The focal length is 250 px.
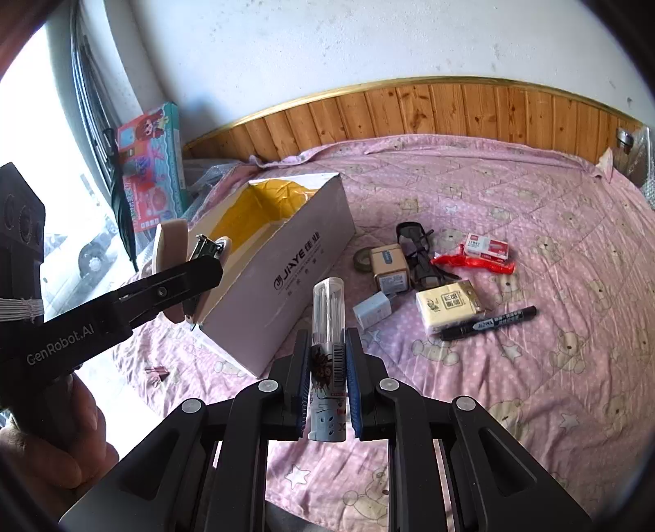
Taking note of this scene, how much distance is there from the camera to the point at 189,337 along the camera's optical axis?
0.393 metres

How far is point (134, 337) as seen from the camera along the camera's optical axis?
1.402ft

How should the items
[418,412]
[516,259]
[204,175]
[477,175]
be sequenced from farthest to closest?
[204,175] > [477,175] > [516,259] > [418,412]

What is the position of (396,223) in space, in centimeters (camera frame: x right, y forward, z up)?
(13.3, 45.0, 8.9)

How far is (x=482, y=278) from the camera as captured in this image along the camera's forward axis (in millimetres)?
305

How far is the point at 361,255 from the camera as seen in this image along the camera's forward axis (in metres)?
0.406

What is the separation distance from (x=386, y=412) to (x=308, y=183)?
0.414 meters

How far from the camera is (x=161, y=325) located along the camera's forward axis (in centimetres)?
43.6

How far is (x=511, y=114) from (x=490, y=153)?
14.2 cm

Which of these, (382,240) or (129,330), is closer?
(129,330)

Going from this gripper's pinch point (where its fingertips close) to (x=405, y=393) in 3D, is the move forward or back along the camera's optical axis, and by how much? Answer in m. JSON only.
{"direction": "back", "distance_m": 0.055}

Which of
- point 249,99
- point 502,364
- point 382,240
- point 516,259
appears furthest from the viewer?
point 249,99

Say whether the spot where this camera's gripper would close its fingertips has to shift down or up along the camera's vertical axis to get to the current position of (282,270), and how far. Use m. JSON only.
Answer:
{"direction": "up", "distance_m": 0.038}

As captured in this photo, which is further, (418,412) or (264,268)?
(264,268)

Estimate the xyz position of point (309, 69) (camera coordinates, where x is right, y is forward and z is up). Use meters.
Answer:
(-0.046, 0.576, 0.604)

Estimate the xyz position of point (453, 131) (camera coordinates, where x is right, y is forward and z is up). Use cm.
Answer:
(36.4, 56.2, 39.3)

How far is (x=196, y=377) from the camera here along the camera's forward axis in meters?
0.322

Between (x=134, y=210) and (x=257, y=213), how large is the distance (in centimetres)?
68.0

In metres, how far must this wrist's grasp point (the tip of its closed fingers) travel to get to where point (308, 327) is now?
0.219

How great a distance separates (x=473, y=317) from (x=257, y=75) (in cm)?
89.1

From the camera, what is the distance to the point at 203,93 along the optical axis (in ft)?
2.389

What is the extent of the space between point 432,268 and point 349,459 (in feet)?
0.847

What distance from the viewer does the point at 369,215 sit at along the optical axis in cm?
48.6

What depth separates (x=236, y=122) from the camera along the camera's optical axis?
79.9 cm

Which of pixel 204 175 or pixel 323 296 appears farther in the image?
pixel 204 175

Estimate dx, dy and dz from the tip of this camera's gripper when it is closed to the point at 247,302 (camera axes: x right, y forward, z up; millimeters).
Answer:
(-87, 141, 2)

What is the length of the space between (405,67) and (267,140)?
0.547 meters
